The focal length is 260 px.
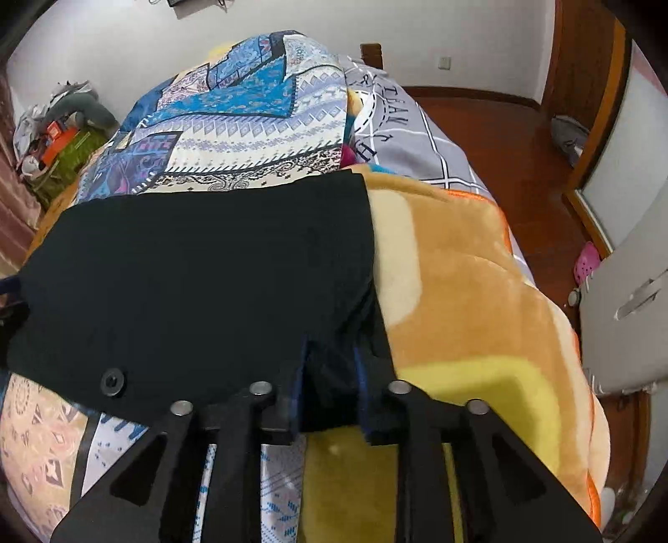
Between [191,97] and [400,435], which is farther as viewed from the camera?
[191,97]

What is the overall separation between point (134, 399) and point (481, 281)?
0.23 metres

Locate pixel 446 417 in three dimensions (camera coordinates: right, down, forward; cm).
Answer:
(3.8, 4.4, 6.6)

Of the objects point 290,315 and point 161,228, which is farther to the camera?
point 161,228

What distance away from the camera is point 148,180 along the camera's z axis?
0.25 metres

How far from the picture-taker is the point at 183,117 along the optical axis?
28.2 centimetres

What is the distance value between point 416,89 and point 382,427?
173.0cm

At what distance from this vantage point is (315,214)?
0.542 feet

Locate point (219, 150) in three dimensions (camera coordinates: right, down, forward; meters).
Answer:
(-0.127, -0.151, 0.264)

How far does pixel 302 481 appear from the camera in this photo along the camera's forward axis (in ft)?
0.33

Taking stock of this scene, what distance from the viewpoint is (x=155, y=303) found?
138 millimetres

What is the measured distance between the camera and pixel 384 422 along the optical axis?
6.8 cm

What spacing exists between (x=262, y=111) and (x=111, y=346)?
336 mm

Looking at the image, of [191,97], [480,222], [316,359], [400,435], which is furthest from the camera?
[191,97]

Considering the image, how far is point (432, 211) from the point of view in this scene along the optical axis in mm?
176

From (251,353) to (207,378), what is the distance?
29mm

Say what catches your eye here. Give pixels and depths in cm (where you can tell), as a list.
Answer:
- button [112,381]
- black pants [201,272]: 14.6 cm
- wooden floor [501,125]: 104.3 cm

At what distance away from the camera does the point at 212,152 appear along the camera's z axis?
0.26m
